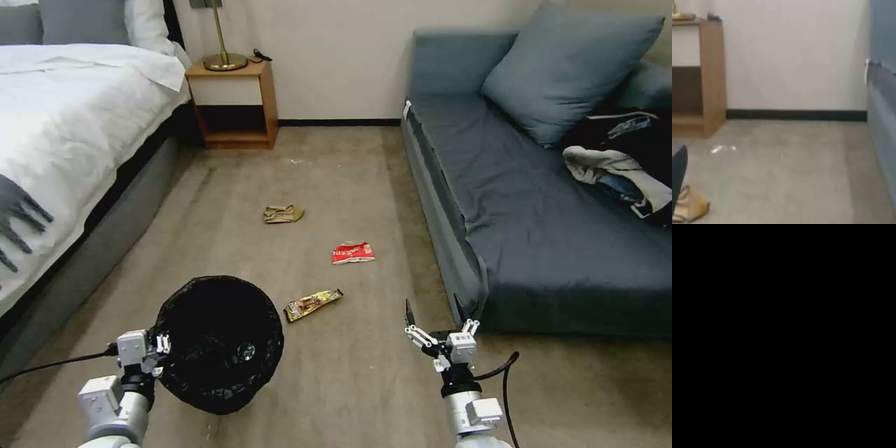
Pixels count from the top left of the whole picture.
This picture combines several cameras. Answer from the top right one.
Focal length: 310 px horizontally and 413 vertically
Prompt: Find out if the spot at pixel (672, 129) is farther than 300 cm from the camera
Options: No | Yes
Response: No

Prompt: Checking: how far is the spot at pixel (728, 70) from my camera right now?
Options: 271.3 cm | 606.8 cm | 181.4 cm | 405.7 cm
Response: 181.4 cm

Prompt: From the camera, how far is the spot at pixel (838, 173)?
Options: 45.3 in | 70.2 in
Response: 45.3 in

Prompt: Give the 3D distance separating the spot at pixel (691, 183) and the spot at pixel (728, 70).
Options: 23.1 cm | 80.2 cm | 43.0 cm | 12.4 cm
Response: 80.2 cm

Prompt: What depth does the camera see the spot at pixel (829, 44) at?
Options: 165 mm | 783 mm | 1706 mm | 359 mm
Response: 1706 mm

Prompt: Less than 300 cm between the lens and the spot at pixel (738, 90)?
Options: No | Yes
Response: Yes

